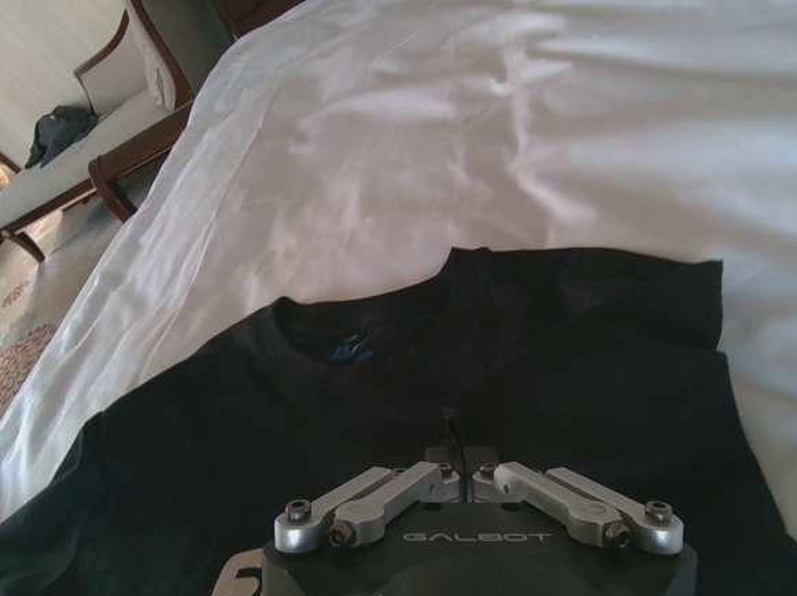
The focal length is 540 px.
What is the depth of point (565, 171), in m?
0.410
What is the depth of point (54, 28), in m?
3.014
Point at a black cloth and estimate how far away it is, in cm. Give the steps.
Pixel: (62, 126)
Edge pixels: (30, 150), (86, 110)
Span in pixels = √((86 - 30)² + (150 - 110)²) = 69 px
Actual span ≈ 40.9 cm
Distance from the camera = focal length · actual span / span in pixels = 540 · 40.9 / 69 = 320.1 cm
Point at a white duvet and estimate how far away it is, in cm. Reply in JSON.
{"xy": [366, 136], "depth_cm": 62.7}
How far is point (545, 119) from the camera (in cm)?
46.3
